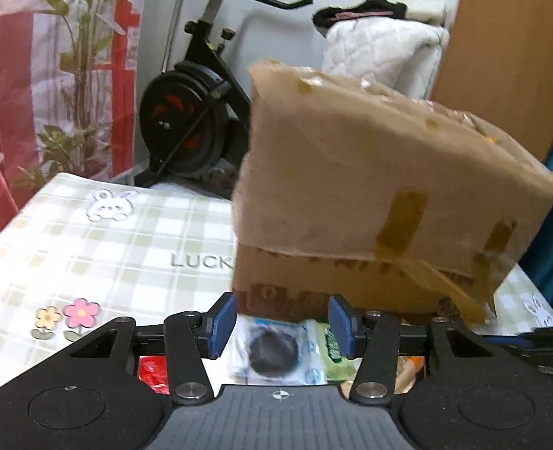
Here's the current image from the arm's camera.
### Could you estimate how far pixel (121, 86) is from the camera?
Around 87.6 centimetres

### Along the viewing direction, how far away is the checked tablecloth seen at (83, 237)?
Around 35.6 centimetres

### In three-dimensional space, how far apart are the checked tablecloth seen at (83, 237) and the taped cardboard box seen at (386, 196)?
Around 37.0 centimetres

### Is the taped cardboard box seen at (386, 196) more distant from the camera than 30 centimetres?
No

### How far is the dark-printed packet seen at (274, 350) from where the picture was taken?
Around 26.1 centimetres

